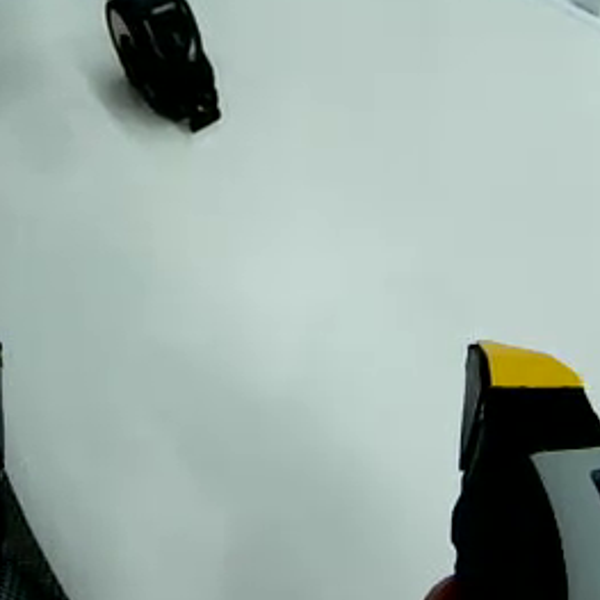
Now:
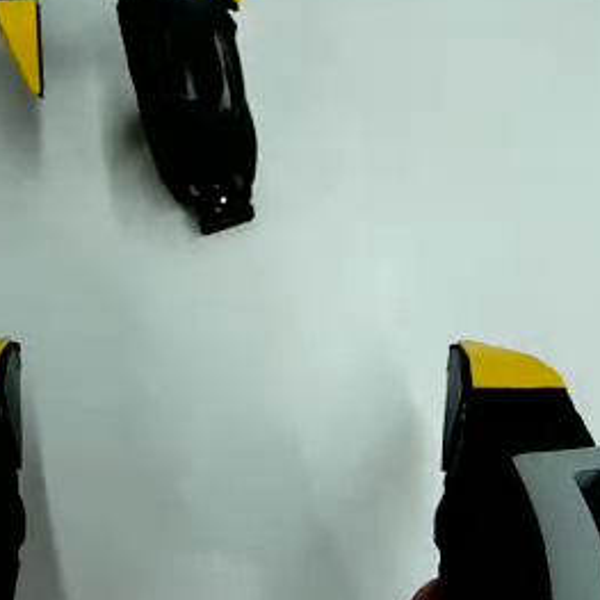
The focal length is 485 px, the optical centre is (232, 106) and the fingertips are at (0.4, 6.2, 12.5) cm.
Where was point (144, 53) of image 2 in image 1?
[126, 39]
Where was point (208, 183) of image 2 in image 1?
[190, 101]
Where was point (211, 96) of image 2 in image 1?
[180, 54]
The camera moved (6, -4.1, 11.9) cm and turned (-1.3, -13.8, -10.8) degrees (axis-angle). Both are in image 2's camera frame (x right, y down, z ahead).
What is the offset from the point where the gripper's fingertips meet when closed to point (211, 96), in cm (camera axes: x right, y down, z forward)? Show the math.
Match in image 1: (180, 54)
Lens distortion: small
Corrected for the turn = (180, 54) rotated by (1.3, 13.8, 10.8) degrees = (309, 45)
Parallax in x = 309 - 211 = 98 px
Pixels from centre = 309 - 232 = 77 px
Depth = (focal length × move right - pixels from centre × move ahead) / parallax = (485 × 6 - 77 × 11.9) / 98 = (2910 - 916.3) / 98 = 1993.7 / 98 = 20.3 cm
Right of the camera = (x - centre x) × depth / focal length = (211 - 232) × 20.3 / 485 = -0.9 cm
Down from the camera = (y - centre y) × depth / focal length = (96 - 106) × 20.3 / 485 = -0.4 cm
Offset = (right, down, depth) - fingertips = (-0.9, -0.4, 20.3) - (0.4, 6.2, 12.5) = (-1.3, -6.6, 7.8) cm
Would closing now pinch that exact spot? no
